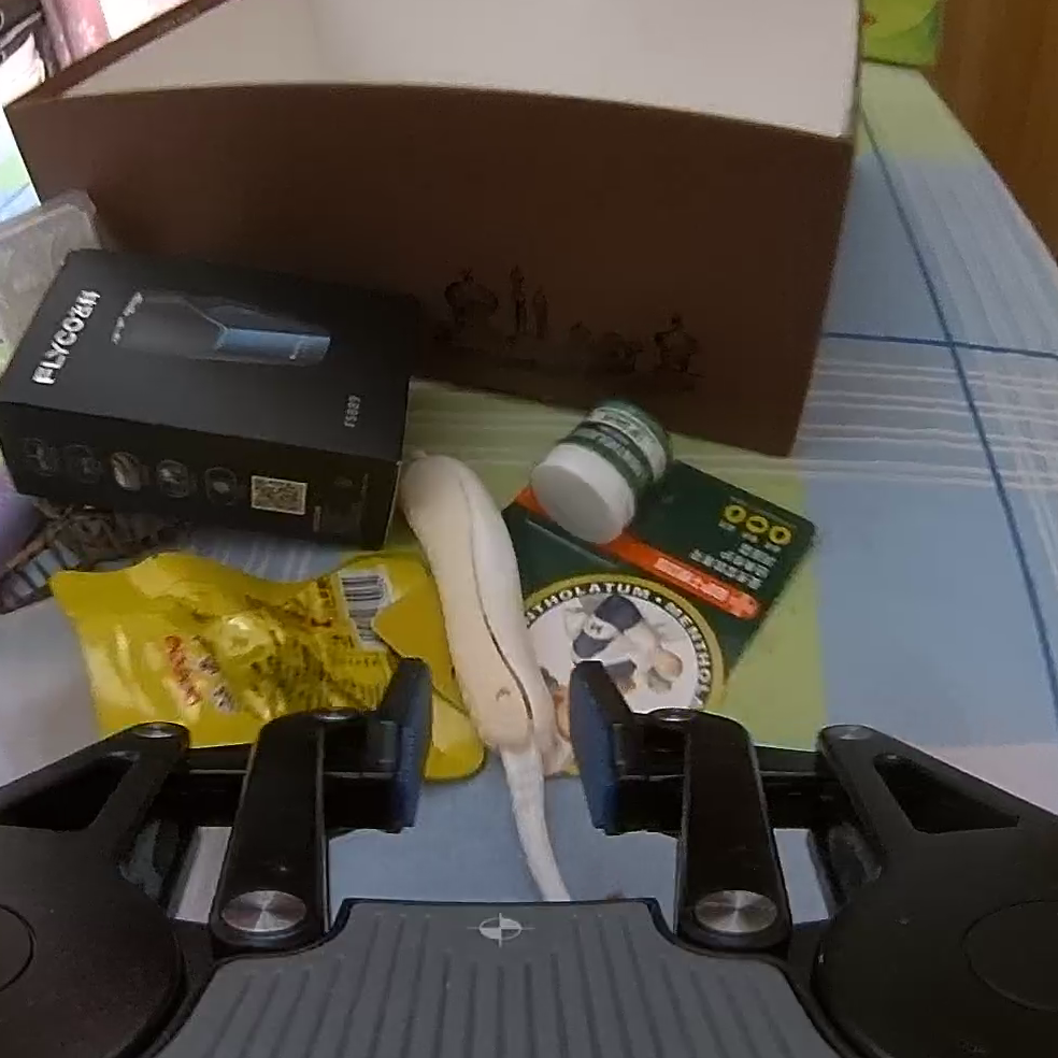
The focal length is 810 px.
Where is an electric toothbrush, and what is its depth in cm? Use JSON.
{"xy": [491, 594], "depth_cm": 22.2}
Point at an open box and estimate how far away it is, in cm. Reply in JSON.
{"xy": [459, 196], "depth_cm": 23.9}
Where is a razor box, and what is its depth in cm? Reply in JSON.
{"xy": [212, 400], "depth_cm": 22.4}
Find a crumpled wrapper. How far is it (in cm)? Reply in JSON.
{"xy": [244, 637], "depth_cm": 19.3}
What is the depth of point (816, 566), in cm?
23.6
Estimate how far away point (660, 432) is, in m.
0.244
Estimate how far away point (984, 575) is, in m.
0.225
